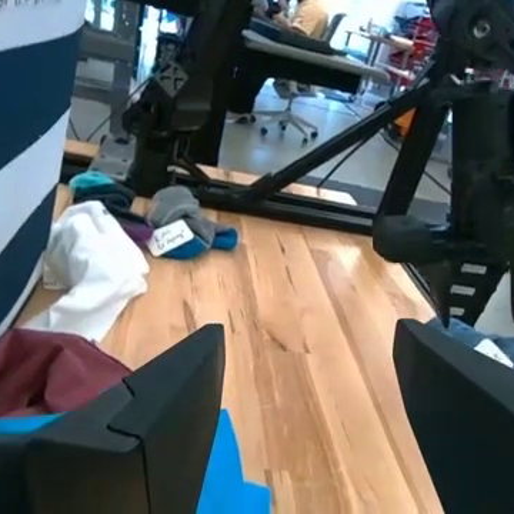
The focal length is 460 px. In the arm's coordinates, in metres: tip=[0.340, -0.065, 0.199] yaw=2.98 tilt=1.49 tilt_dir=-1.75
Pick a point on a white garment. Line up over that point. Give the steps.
White garment: pixel (96, 266)
Where the gripper would land: below the image
Offset right in the image ≈ -0.134 m
Offset up in the image ≈ 0.261 m
Image right, in the arm's axes = (cos(yaw), sin(yaw)) = (cos(2.98), sin(2.98)) = (-0.987, 0.161)
Image up, in the arm's axes = (-sin(yaw), cos(yaw)) = (-0.161, -0.987)
Move = offset right × image right + offset up × image up = -0.134 × (-0.987, 0.161) + 0.261 × (-0.161, -0.987) = (0.090, -0.279) m
Target = tip + move = (0.340, -0.065) + (0.090, -0.279) = (0.430, -0.344) m
Distance to move = √(0.090² + (-0.279)²) = 0.293 m
Lined up already (within 0.02 m)? 0.293 ≥ 0.02, so no
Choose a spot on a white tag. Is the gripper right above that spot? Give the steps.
White tag: pixel (170, 236)
Where the gripper would land: below the image
Offset right in the image ≈ -0.096 m
Offset up in the image ≈ 0.396 m
Image right, in the arm's axes = (cos(yaw), sin(yaw)) = (cos(2.98), sin(2.98)) = (-0.987, 0.161)
Image up, in the arm's axes = (-sin(yaw), cos(yaw)) = (-0.161, -0.987)
Move = offset right × image right + offset up × image up = -0.096 × (-0.987, 0.161) + 0.396 × (-0.161, -0.987) = (0.031, -0.406) m
Target = tip + move = (0.340, -0.065) + (0.031, -0.406) = (0.371, -0.471) m
Distance to move = √(0.031² + (-0.406)²) = 0.407 m
Lined up (within 0.02 m)? 0.407 ≥ 0.02, so no
